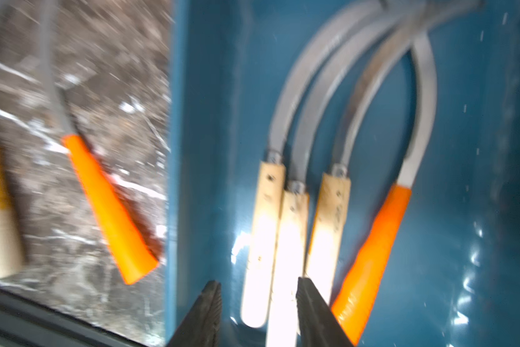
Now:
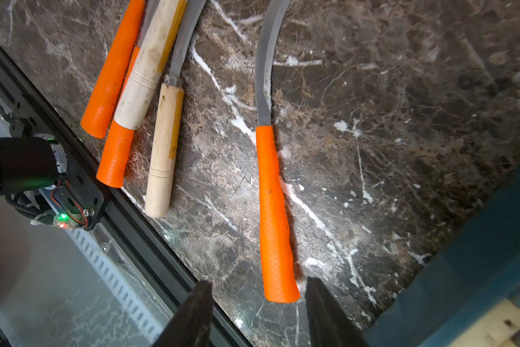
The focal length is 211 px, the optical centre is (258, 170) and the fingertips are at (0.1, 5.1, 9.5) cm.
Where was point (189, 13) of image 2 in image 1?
out of view
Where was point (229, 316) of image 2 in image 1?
[122, 333]
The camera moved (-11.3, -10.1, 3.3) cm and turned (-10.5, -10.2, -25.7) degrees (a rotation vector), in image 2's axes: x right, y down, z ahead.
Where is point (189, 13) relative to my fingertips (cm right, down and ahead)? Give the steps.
Same point in image 1: out of view, so can't triangulate
Depth ≈ 19.0 cm
Right of the camera ≈ -6.3 cm
Down from the camera ≈ -13.2 cm
Offset = (right, down, depth) − fingertips = (-6.3, -13.2, 19.0) − (0.1, 5.1, 9.5) = (-6.4, -18.3, 9.5) cm
Between the fingers? no
